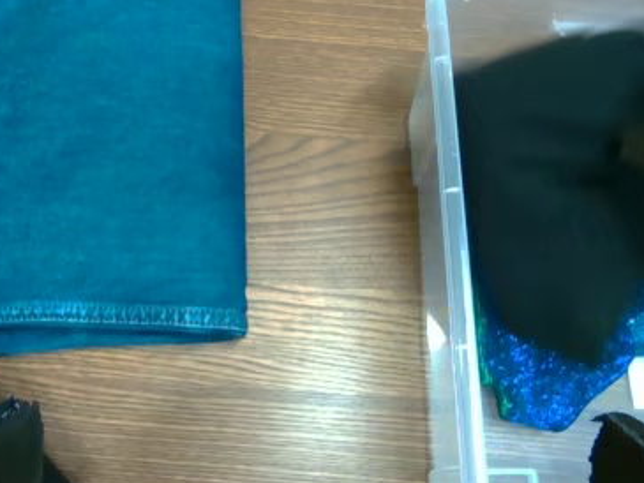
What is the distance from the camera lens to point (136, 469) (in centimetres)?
36.2

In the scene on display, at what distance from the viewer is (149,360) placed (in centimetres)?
38.3

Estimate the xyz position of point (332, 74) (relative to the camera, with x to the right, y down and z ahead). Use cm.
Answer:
(0.9, -13.6, 46.6)

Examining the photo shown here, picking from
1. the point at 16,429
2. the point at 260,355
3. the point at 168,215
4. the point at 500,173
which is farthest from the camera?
the point at 260,355

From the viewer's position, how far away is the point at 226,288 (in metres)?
0.361

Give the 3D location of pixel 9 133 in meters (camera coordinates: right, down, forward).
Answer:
(-0.200, -0.070, 0.362)

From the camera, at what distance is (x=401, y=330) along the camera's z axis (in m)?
0.405

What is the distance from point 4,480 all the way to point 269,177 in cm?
35.8

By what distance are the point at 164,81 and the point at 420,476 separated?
31.3 centimetres

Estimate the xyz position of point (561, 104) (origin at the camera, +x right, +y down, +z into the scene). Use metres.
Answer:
(0.142, -0.081, 0.339)

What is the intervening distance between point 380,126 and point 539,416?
0.240m

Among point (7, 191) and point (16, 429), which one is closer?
point (16, 429)

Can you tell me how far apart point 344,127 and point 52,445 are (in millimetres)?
303

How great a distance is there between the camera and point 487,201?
336 millimetres

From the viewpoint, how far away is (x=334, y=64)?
1.540 ft

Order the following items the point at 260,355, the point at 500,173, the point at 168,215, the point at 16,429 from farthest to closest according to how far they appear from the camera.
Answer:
the point at 260,355
the point at 168,215
the point at 500,173
the point at 16,429

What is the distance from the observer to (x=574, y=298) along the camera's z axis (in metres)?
0.333

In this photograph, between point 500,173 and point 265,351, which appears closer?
point 500,173

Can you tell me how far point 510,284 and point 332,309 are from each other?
126 millimetres

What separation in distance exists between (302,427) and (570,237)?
0.206 m

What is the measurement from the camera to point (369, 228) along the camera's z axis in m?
0.427

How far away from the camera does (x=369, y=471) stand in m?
0.374

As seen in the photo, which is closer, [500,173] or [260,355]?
[500,173]
